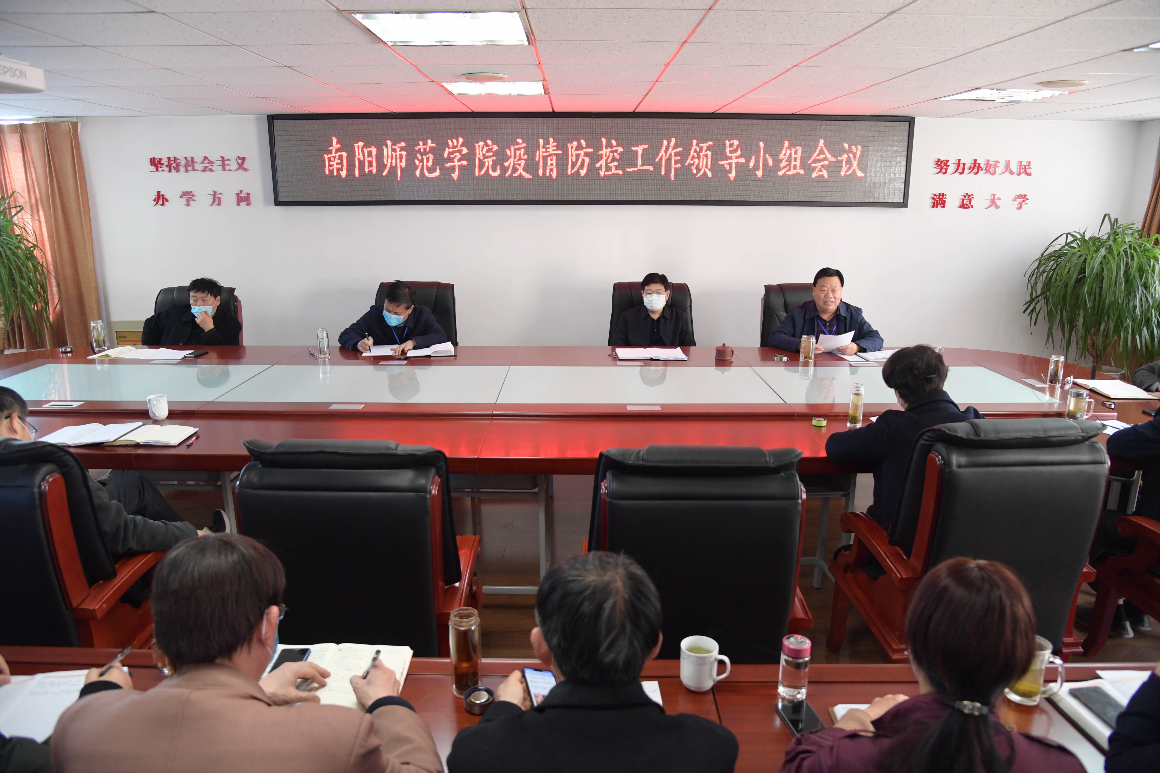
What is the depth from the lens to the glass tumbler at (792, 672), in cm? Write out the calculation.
Edges: (796, 634), (791, 702)
True span across the line of sight ≈ 14.6 cm
Span in pixels = √((796 − 791)² + (702 − 634)²) = 68 px
Focal length ≈ 770 px
Depth = focal length × true span / span in pixels = 770 × 14.6 / 68 = 165.3 cm
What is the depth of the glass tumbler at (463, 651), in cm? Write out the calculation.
Edges: (458, 607), (462, 696)
True span across the line of sight ≈ 17.7 cm
Span in pixels = √((462 − 458)² + (696 − 607)²) = 89 px
Depth = focal length × true span / span in pixels = 770 × 17.7 / 89 = 153.1 cm
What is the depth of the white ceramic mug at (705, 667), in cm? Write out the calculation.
Edges: (704, 635), (704, 691)
True span across the line of sight ≈ 12.3 cm
Span in pixels = 691 − 635 = 56 px
Depth = focal length × true span / span in pixels = 770 × 12.3 / 56 = 169.1 cm
